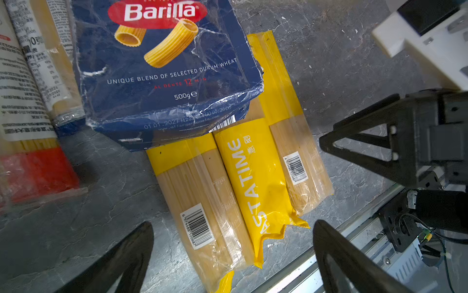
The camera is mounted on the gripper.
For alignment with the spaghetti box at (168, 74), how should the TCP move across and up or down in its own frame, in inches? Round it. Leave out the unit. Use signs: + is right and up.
(-2, 3)
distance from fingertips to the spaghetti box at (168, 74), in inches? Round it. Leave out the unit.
5
